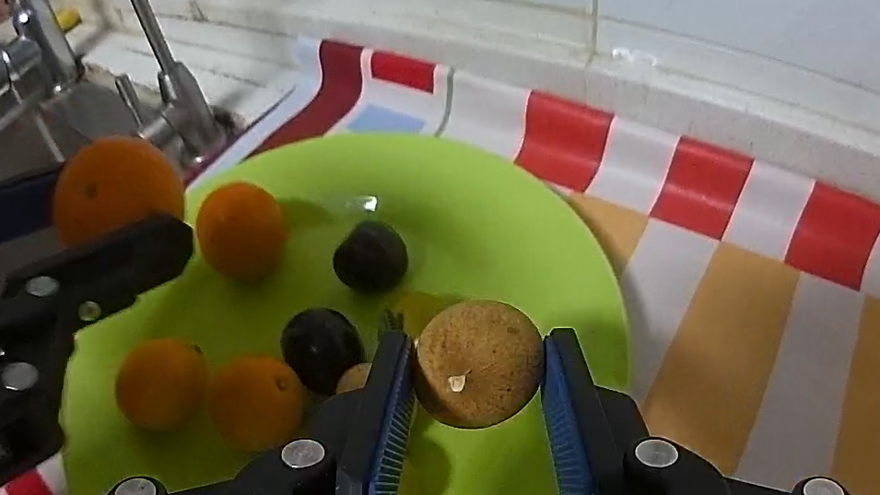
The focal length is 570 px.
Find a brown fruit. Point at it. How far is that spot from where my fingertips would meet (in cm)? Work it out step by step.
Where the fingertips would meet: pixel (482, 350), depth ≈ 12.9 cm
Brown fruit: pixel (476, 362), depth ≈ 10.9 cm
Forward = object depth − fingertip depth = 10.9 − 12.9 = -2.0 cm
Right of the fingertips ≈ -0.1 cm
Down from the fingertips ≈ -0.3 cm
Total distance = √(forward² + right² + down²) = √((-2.0)² + (-0.1)² + (-0.3)²) = 2.0 cm
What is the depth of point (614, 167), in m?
0.253
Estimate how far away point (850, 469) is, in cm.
14.7
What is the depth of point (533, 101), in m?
0.266
